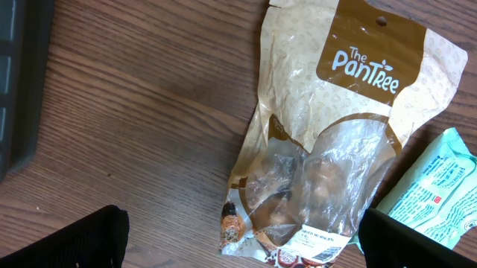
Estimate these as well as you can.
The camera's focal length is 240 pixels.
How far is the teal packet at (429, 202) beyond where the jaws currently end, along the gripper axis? 2.9 inches
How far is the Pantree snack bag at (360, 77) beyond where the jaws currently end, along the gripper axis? 3.5 inches
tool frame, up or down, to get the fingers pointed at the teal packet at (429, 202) down
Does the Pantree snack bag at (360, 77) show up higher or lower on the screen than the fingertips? higher
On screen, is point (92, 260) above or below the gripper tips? below
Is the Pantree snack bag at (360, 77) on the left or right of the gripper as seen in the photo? right
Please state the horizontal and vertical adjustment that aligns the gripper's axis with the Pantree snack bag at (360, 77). right by 3.2 inches, up by 1.4 inches
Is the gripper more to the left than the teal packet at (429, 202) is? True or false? true
